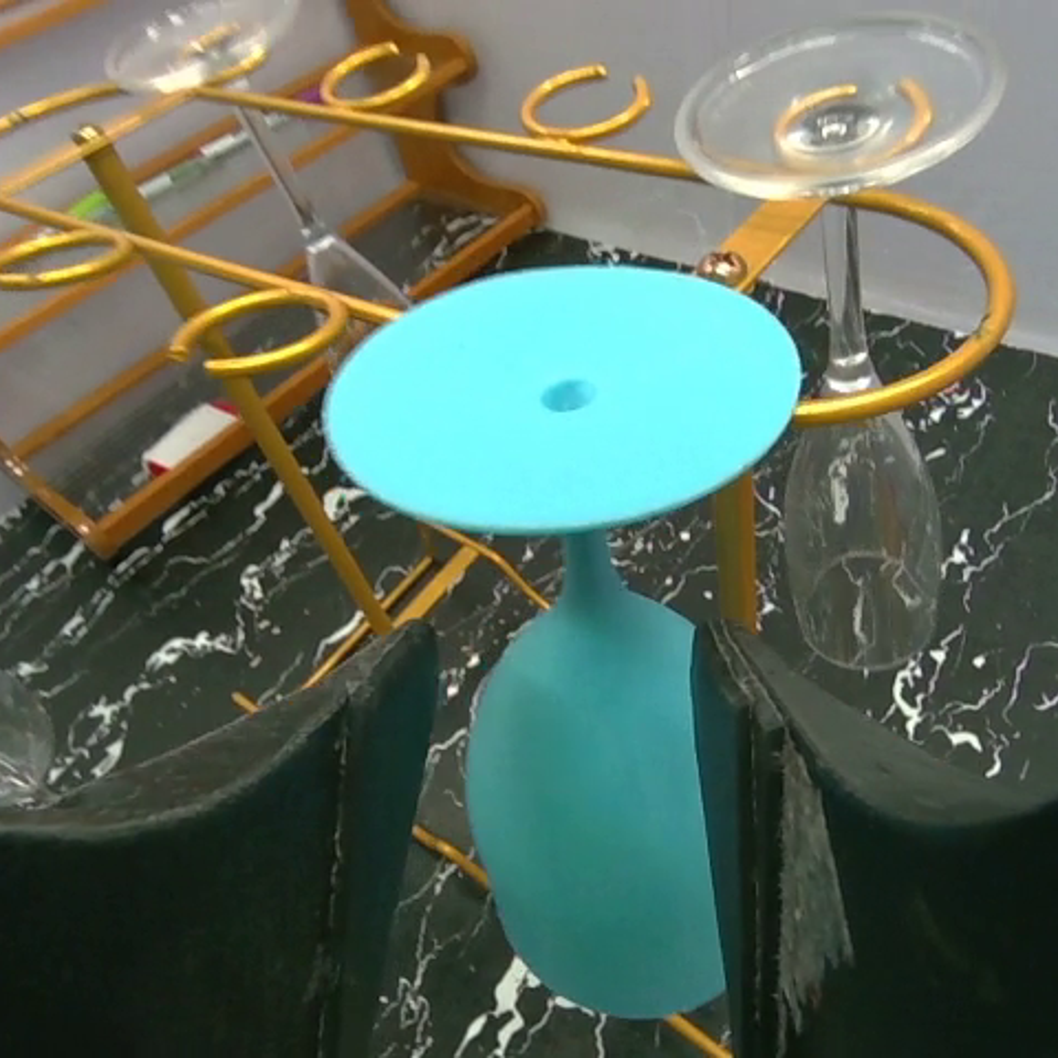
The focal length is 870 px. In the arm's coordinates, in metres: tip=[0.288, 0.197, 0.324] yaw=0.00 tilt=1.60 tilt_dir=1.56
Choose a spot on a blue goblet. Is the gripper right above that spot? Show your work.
Blue goblet: at (549, 402)
Going straight down, the gripper lands at: (565, 634)
Offset right in the image ≈ 0.005 m
Offset up in the image ≈ 0.023 m
Image right, in the arm's axes = (cos(yaw), sin(yaw)) = (cos(0.00), sin(0.00)) = (1.000, 0.000)
Image up, in the arm's axes = (-sin(yaw), cos(yaw)) = (0.000, 1.000)
Move = offset right × image right + offset up × image up = 0.005 × (1.000, 0.000) + 0.023 × (0.000, 1.000) = (0.005, 0.023) m
Goal = tip + move = (0.288, 0.197) + (0.005, 0.023) = (0.293, 0.220) m
Length of the move = √(0.005² + 0.023²) = 0.024 m
Lined up (within 0.02 m)? 0.024 ≥ 0.02, so no
